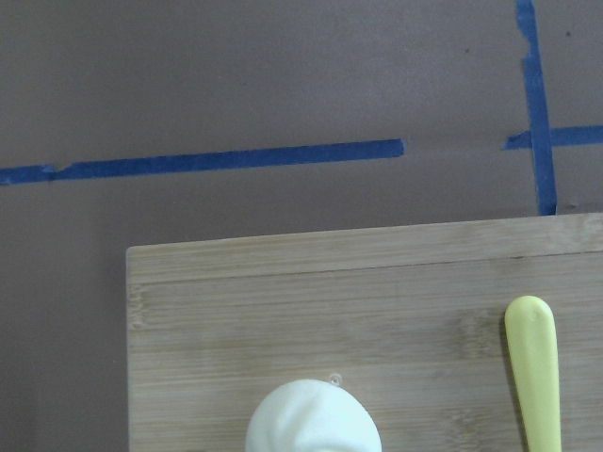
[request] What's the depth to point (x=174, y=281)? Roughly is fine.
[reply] 22 centimetres
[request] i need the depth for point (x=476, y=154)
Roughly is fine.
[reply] 23 centimetres
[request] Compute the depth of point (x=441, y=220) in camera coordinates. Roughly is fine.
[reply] 23 centimetres
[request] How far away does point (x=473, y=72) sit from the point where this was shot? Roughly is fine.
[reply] 24 centimetres
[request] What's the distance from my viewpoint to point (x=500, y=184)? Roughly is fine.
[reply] 23 centimetres
